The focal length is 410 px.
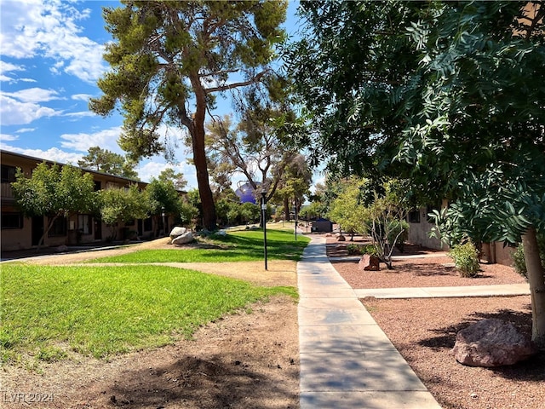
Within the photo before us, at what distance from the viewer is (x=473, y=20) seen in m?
2.79

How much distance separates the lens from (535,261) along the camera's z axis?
16.1 feet

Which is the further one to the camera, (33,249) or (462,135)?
(33,249)

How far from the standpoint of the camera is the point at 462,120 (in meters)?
3.38

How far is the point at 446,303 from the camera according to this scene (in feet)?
25.8

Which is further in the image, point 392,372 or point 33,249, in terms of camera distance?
point 33,249

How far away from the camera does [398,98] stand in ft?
11.9

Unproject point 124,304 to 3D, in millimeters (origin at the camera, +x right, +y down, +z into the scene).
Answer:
(-2413, 1634, 6621)

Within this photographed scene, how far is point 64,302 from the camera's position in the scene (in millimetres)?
6211

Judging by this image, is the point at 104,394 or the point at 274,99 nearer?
the point at 104,394

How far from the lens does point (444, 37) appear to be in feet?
9.66

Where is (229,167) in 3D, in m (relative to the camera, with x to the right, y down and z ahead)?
(-4.57, -3.93, 43.06)

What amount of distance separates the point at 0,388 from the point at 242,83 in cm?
1971

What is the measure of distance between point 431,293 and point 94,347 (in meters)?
6.92

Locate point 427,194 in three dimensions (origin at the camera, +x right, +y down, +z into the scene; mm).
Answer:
(1964, -124, 5152)

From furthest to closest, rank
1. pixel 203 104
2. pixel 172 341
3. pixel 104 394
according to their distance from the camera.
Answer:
pixel 203 104
pixel 172 341
pixel 104 394

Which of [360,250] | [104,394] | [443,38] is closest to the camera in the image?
[443,38]

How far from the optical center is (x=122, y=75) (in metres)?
19.8

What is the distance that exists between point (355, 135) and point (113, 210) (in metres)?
24.9

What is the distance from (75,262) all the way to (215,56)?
39.4 feet

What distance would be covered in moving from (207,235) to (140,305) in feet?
51.5

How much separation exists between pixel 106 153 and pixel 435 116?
212ft

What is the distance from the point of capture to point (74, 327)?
5367 millimetres
